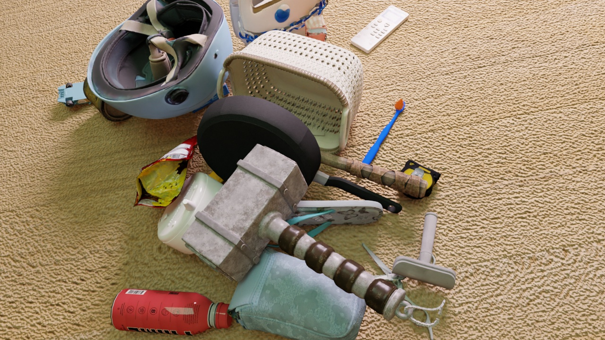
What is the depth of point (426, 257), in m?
0.641
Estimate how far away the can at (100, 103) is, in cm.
87.7
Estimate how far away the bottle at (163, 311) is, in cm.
65.7
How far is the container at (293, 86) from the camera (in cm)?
77.1
